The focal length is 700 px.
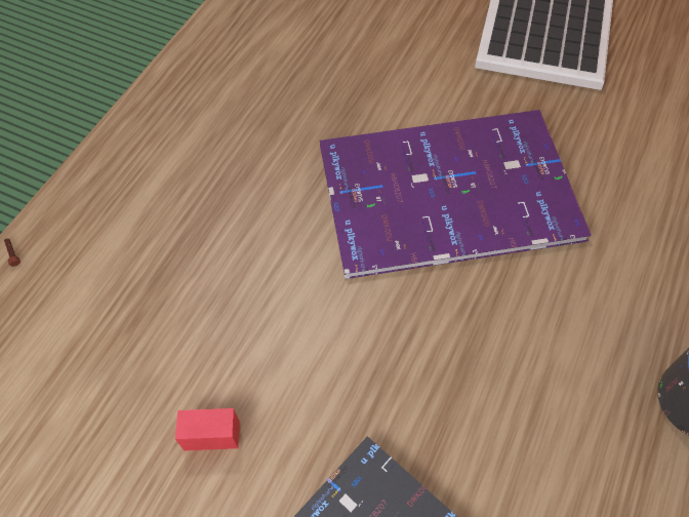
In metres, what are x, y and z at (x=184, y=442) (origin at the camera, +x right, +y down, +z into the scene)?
(-0.118, 0.135, 0.517)

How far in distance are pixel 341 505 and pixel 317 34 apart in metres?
0.498

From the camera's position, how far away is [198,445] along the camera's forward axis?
52.5 centimetres

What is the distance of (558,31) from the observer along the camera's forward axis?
0.735 metres

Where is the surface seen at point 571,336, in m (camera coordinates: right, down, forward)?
(0.187, 0.065, 0.576)

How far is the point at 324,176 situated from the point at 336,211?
0.163 feet

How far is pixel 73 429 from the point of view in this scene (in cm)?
54.6

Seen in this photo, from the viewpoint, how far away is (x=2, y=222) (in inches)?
54.75

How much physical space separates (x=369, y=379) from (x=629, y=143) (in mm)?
351

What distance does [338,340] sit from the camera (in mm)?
579

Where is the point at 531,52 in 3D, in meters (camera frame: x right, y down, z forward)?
(0.193, -0.212, 0.720)

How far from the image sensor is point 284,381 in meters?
0.562

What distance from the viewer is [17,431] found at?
54.7 centimetres

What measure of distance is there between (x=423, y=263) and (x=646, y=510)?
255mm

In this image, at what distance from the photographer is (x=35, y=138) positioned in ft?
4.915

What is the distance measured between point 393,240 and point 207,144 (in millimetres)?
214

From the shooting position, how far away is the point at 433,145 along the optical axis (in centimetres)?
66.9

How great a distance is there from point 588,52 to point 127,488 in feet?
1.949
